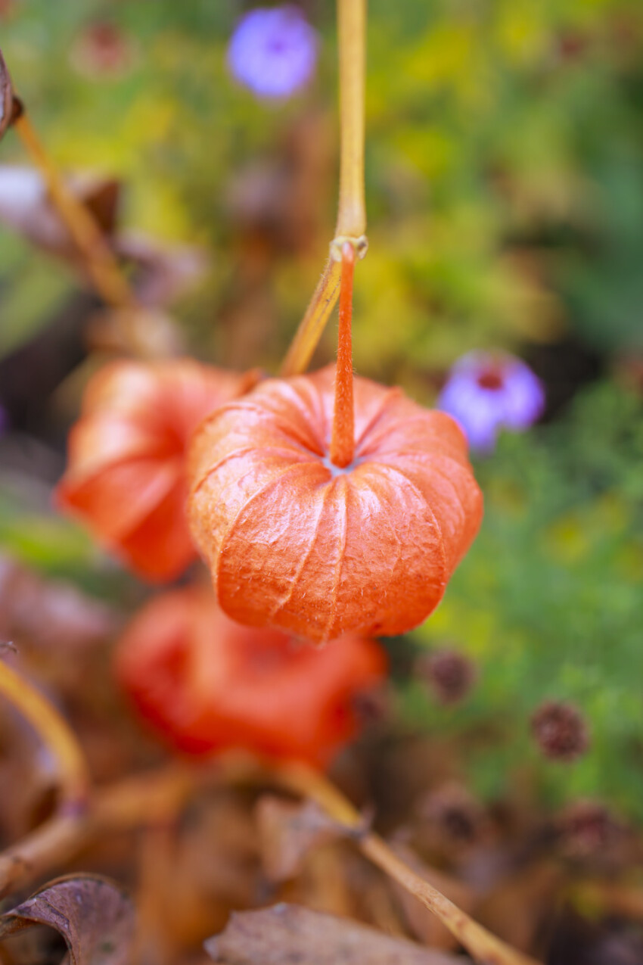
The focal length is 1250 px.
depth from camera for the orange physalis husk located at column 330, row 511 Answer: 18.6 cm
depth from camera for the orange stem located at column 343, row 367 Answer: 18.3 cm
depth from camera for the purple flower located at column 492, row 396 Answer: 31.8 cm
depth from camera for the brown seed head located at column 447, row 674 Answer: 27.0 cm
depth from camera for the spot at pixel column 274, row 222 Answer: 38.7 cm
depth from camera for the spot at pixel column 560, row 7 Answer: 42.6 cm
